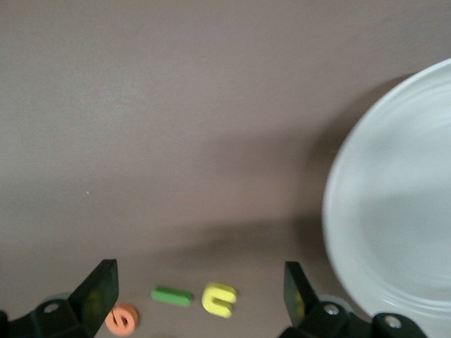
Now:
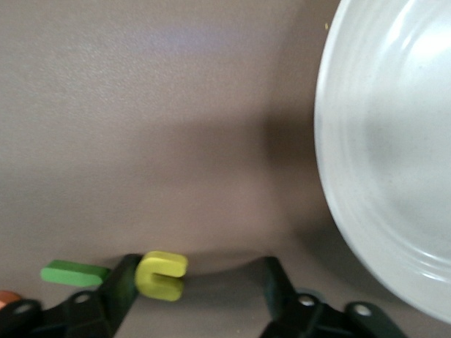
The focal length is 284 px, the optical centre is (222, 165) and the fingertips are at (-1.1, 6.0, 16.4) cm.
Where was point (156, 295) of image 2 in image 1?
[217, 312]
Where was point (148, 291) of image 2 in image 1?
[212, 309]
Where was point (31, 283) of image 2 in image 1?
[144, 300]
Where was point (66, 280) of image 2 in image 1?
[167, 300]
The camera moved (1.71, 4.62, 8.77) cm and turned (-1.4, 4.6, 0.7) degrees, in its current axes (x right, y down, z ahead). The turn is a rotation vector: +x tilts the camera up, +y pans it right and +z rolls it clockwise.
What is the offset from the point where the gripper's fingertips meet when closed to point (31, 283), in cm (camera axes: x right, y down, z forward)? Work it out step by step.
In image 1: (144, 300)
Lens distortion: small
With the camera's turn undone = (144, 300) rotated by (1.4, -4.6, -0.7) degrees = (122, 296)
Shift in x = 122 - 31 = 91 px
Pixels from centre = 122 - 222 = -100 px
Depth = (focal length * move right - pixels from centre * move ahead) / shift = (284 * 1.71 - (-100) * 8.77) / 91 = (485.64 - (-877)) / 91 = 1362.64 / 91 = 15.0 cm
Right of the camera = (x - centre x) * depth / focal length = (31 - 222) * 15.0 / 284 = -10.1 cm
Down from the camera = (y - centre y) * depth / focal length = (283 - 165) * 15.0 / 284 = 6.2 cm
Offset = (right, down, depth) - fingertips = (-10.1, 6.2, 15.0) - (-1.1, 6.0, 16.4) = (-9.0, 0.2, -1.4) cm
Between the fingers? no
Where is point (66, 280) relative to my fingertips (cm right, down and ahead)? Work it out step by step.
In image 1: (167, 300)
Lens distortion: small
With the camera's turn undone = (167, 300) rotated by (1.4, -4.6, -0.7) degrees = (145, 295)
Shift in x = 145 - 66 = 79 px
Pixels from centre = 145 - 222 = -77 px
Depth = (focal length * move right - pixels from centre * move ahead) / shift = (284 * 1.71 - (-77) * 8.77) / 79 = (485.64 - (-675.29)) / 79 = 1160.93 / 79 = 14.7 cm
Right of the camera = (x - centre x) * depth / focal length = (66 - 222) * 14.7 / 284 = -8.1 cm
Down from the camera = (y - centre y) * depth / focal length = (280 - 165) * 14.7 / 284 = 6.0 cm
Offset = (right, down, depth) - fingertips = (-8.1, 6.0, 14.7) - (-1.1, 6.0, 16.4) = (-7.0, 0.0, -1.7) cm
Between the fingers? no
